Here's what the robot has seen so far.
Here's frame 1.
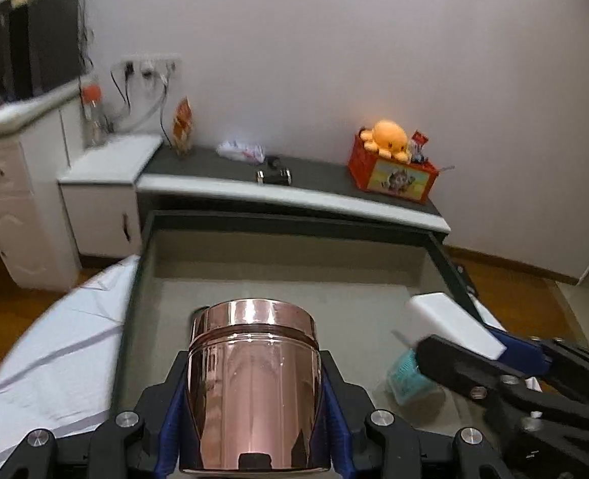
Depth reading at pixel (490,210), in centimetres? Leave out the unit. 159.6
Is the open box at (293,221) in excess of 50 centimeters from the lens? no
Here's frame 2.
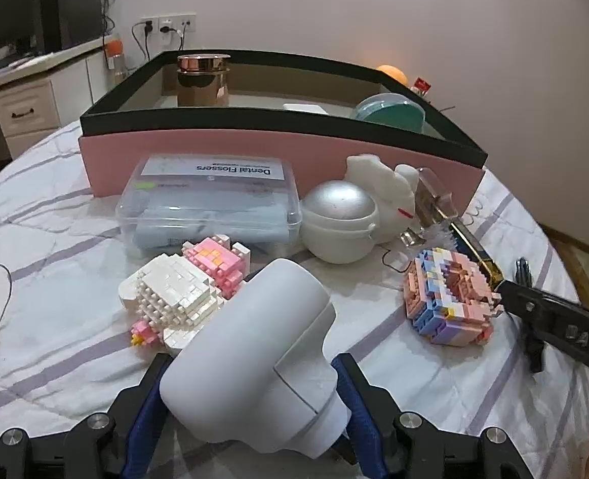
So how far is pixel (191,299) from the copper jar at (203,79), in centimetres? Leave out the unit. 20.5
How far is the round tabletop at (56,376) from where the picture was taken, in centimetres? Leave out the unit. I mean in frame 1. 16.4
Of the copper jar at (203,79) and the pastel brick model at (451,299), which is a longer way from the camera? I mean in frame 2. copper jar
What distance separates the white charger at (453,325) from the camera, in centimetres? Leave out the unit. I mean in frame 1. 12.5
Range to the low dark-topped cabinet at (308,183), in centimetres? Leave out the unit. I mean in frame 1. 115.1
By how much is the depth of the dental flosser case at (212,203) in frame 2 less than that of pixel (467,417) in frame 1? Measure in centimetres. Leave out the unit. 6.2
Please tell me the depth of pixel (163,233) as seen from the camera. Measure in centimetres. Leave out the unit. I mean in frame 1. 25.6
